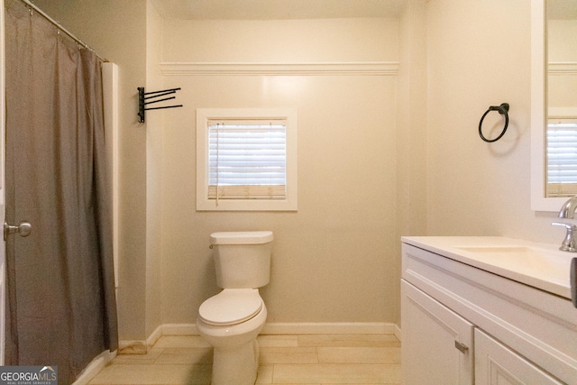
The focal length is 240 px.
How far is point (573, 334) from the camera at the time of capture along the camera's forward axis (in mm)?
509

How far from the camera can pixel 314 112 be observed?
192 centimetres

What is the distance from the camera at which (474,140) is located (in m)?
1.35

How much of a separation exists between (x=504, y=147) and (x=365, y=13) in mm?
1424

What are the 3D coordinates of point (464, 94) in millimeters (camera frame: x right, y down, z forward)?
(1026, -572, 1413)

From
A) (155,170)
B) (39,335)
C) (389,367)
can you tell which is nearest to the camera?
(39,335)

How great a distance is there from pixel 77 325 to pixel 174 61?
1869 mm

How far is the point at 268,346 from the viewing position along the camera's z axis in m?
1.74

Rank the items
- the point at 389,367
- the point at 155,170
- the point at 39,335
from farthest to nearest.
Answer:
1. the point at 155,170
2. the point at 389,367
3. the point at 39,335

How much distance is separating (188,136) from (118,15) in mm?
905

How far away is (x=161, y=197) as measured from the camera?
6.25 ft

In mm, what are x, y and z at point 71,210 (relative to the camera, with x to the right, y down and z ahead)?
(-1148, 95, 1285)

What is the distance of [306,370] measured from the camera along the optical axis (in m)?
1.50

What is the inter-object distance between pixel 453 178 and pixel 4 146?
2.13 metres

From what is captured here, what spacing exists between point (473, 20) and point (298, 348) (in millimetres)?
2298

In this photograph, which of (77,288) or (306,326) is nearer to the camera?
(77,288)

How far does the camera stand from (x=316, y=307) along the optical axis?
6.29 feet

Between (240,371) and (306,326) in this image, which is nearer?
(240,371)

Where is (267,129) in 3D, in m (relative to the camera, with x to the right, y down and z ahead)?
(-0.17, -0.50, 1.92)

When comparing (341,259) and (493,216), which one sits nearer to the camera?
(493,216)

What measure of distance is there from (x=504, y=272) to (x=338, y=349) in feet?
4.57

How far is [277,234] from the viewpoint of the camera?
1.92 m

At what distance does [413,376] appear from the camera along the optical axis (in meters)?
1.04
